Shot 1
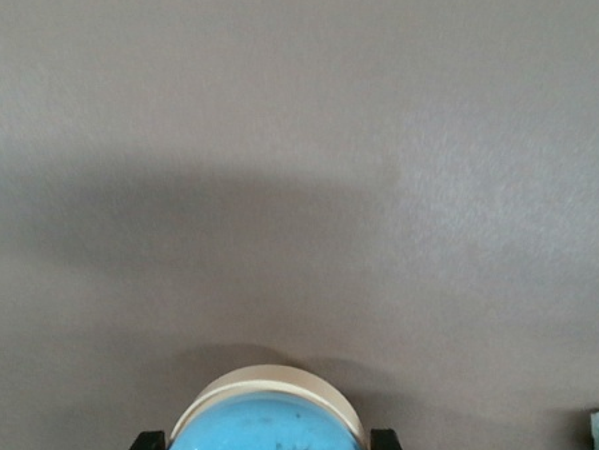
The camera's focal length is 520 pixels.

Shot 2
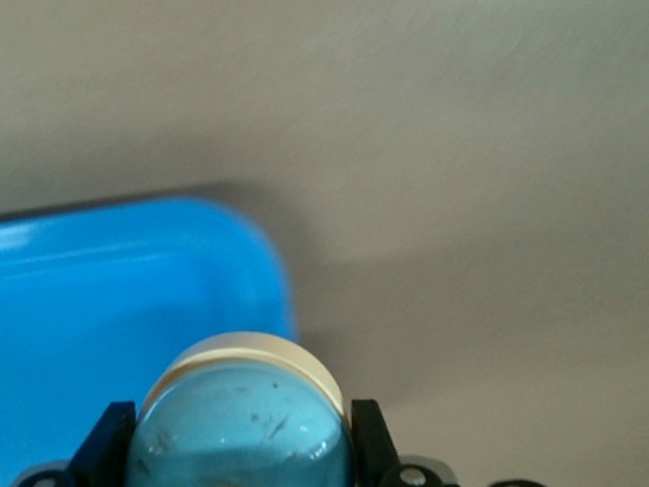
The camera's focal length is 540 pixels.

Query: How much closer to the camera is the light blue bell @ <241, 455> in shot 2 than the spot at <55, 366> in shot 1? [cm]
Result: 5.6 centimeters
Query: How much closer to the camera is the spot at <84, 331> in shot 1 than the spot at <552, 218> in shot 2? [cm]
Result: 4.7 centimeters
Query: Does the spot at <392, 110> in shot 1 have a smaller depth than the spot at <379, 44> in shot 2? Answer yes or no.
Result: yes
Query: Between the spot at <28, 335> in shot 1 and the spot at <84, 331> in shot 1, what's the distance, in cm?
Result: 2.0 centimeters
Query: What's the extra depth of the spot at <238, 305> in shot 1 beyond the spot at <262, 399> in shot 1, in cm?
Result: 4.5 centimeters
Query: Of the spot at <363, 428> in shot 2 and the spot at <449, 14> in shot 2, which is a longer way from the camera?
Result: the spot at <449, 14> in shot 2
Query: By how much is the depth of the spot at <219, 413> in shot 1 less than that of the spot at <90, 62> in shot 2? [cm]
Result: 5.8 centimeters
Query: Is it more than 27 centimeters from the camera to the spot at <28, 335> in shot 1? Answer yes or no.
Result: no
